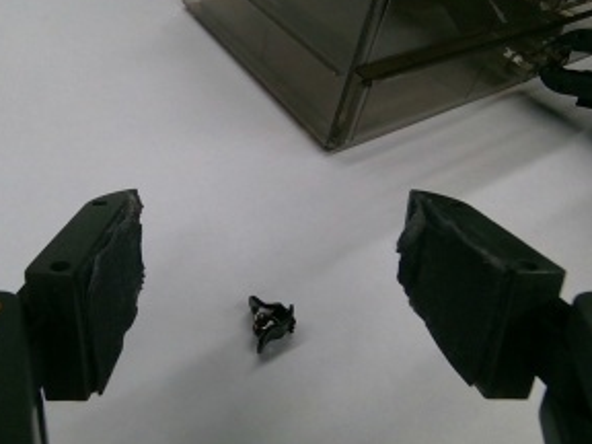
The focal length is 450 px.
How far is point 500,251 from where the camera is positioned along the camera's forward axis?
0.077 meters

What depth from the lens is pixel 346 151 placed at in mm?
193

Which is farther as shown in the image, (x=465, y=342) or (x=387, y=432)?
(x=387, y=432)

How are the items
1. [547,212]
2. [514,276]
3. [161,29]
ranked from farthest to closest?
1. [161,29]
2. [547,212]
3. [514,276]

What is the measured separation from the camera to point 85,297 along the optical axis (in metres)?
0.065

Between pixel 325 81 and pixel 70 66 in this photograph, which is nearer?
pixel 325 81

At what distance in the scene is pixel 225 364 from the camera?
0.125m

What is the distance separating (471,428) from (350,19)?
0.130 m

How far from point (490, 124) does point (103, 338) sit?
0.210 meters

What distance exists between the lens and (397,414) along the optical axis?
12.8 centimetres

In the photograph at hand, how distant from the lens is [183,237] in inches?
5.83

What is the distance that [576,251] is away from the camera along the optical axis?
183 mm

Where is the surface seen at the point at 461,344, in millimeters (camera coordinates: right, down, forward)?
(29, 21, 82)

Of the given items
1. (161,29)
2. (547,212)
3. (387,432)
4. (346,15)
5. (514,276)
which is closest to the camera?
(514,276)

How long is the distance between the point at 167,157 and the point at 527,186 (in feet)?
0.497

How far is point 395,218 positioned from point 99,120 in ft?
0.411

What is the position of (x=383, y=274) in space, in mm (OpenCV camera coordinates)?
(29, 18, 157)

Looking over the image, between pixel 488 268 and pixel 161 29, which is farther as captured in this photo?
pixel 161 29

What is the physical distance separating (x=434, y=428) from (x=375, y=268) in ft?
0.170

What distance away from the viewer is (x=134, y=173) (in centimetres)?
16.1

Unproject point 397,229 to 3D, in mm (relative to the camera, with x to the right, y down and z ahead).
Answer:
(37, 3, 171)

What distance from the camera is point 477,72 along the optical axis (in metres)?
0.216

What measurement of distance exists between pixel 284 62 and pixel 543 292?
0.146 meters
